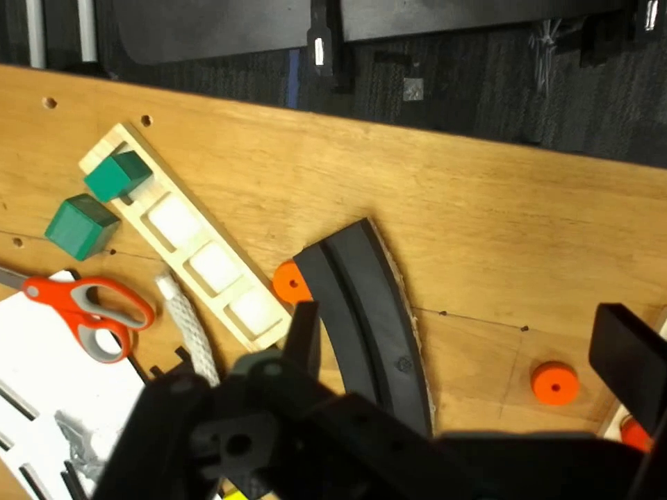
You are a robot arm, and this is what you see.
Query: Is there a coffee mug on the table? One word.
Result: No
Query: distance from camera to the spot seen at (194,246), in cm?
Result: 44.1 centimeters.
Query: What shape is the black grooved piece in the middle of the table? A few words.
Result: Curved, like an arc
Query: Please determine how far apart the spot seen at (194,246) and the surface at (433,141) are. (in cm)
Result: 21.7 centimeters.
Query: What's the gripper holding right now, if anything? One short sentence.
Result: It doesn't appear to be holding anything.
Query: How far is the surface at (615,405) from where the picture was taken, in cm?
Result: 42.3 centimeters.
